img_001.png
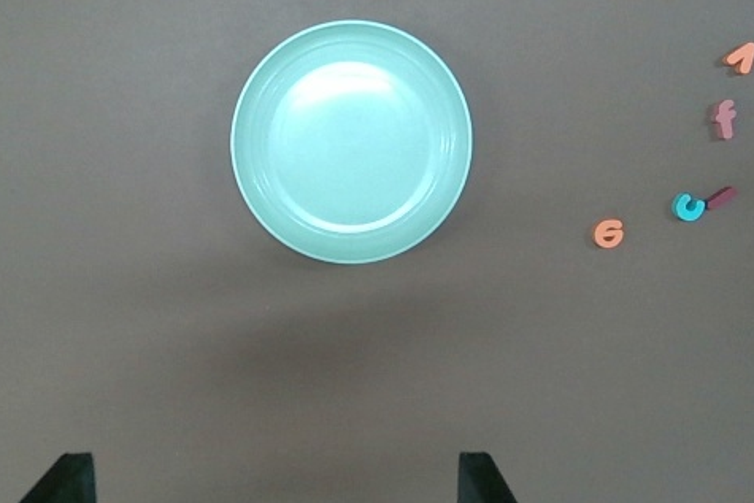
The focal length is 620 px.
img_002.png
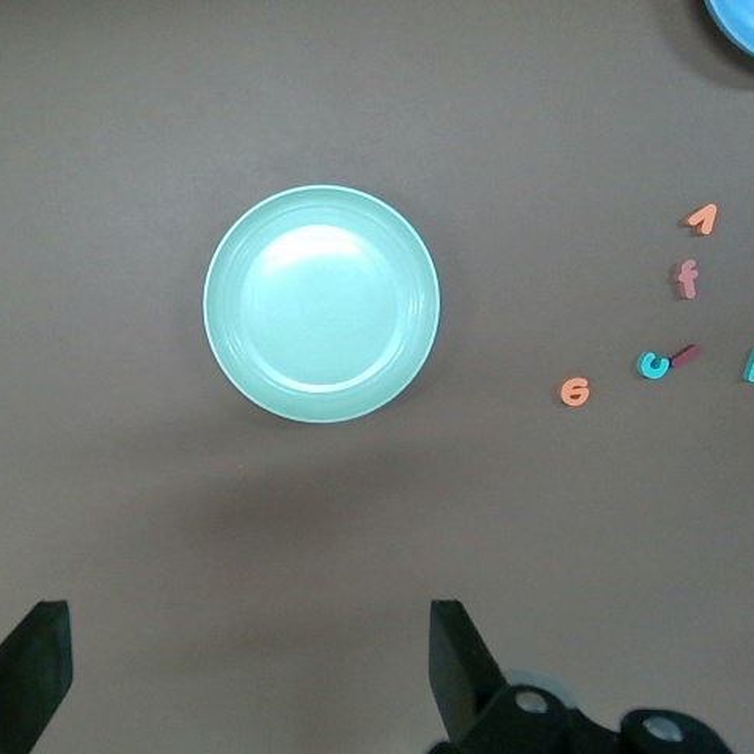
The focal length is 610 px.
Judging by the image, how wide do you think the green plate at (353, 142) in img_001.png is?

197 mm

